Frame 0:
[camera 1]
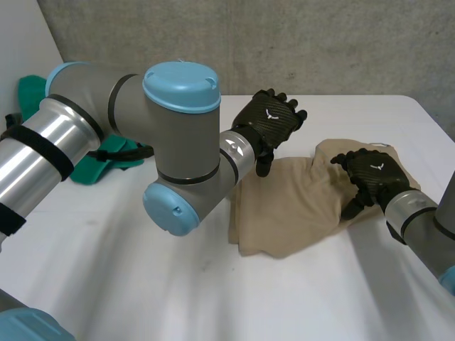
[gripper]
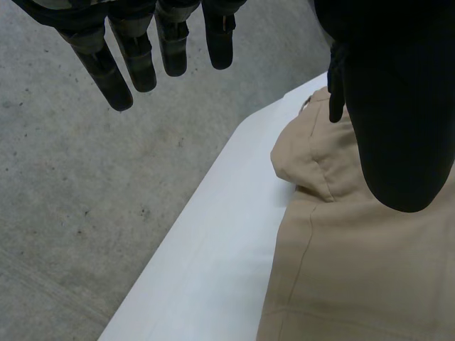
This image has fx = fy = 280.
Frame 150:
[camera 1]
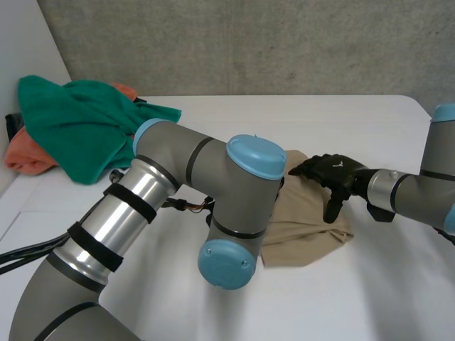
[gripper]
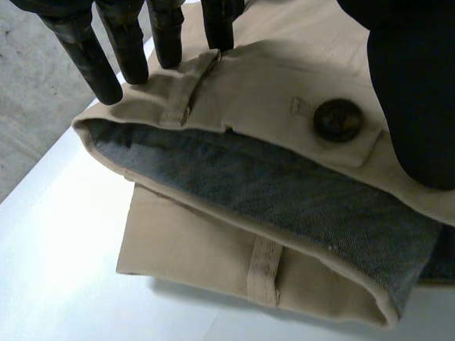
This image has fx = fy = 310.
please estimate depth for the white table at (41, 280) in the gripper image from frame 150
About 38.1 cm.

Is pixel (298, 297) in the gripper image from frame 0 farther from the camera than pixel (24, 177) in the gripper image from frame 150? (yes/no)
No.

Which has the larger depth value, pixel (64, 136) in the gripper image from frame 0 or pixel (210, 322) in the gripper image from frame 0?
Pixel (64, 136) in the gripper image from frame 0.

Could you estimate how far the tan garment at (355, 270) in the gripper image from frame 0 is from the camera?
About 22.5 cm.

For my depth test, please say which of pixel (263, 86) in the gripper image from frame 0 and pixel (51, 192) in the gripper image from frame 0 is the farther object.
Pixel (263, 86) in the gripper image from frame 0.

